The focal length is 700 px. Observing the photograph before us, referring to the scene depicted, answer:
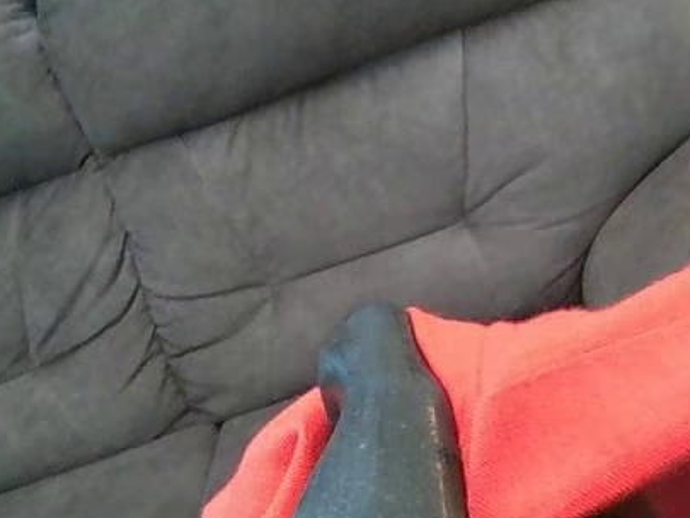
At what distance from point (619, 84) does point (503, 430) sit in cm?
75.7

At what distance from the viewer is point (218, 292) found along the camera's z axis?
0.80m

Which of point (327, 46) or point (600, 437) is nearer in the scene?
point (600, 437)

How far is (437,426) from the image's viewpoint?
0.06 m

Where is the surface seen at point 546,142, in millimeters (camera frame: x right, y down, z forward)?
(216, -125, 742)

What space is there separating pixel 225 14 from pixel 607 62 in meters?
0.40

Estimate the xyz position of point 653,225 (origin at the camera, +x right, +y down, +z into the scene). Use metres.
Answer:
(0.314, -0.034, 0.689)

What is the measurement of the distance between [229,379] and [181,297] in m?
0.11

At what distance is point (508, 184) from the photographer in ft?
2.47

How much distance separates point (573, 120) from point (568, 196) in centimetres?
8.1

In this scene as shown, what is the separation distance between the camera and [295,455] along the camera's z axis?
8.9cm

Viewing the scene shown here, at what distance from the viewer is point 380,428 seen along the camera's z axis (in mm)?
61

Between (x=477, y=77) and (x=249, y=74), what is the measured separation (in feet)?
0.79

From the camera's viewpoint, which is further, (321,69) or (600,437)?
(321,69)

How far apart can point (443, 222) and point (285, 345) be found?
0.23 meters

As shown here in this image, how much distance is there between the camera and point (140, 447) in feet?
2.70

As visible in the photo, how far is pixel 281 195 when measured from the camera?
77.6 cm

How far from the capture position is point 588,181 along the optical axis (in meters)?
0.75

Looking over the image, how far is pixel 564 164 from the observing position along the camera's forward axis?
0.74 m

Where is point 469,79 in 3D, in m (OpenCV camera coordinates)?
(0.134, -0.191, 0.749)

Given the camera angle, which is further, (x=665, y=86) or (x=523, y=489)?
(x=665, y=86)
